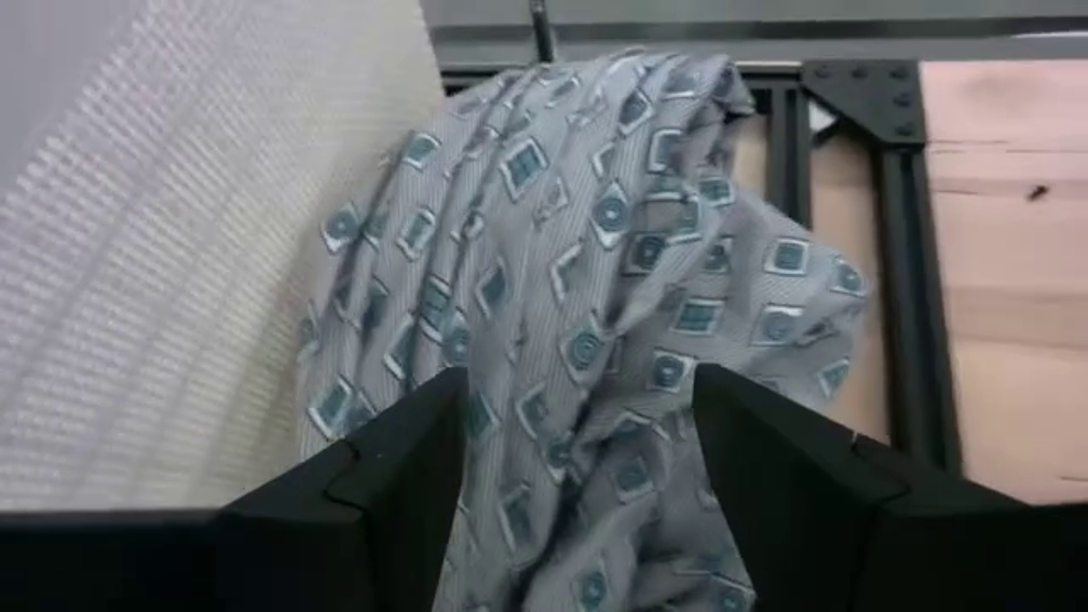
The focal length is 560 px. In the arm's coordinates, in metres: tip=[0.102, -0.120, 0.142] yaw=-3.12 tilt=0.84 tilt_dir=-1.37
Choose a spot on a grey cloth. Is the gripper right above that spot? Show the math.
Grey cloth: pixel (578, 385)
Spot straight below the gripper: (628, 484)
Error right in the picture ~ -0.011 m
Error up in the picture ~ 0.025 m
Picture right, in the arm's axes = (cos(yaw), sin(yaw)) = (cos(-3.12), sin(-3.12)) = (-1.000, -0.022)
Picture up, in the arm's axes = (-sin(yaw), cos(yaw)) = (0.022, -1.000)
Move = error right * picture right + error up * picture up = -0.011 * (-1.000, -0.022) + 0.025 * (0.022, -1.000) = (0.012, -0.025) m
Goal = tip + move = (0.102, -0.120) + (0.012, -0.025) = (0.114, -0.145) m
Length of the move = sqrt(0.012**2 + (-0.025)**2) = 0.028 m
Lined up (within 0.02 m)? 0.028 >= 0.02, so no
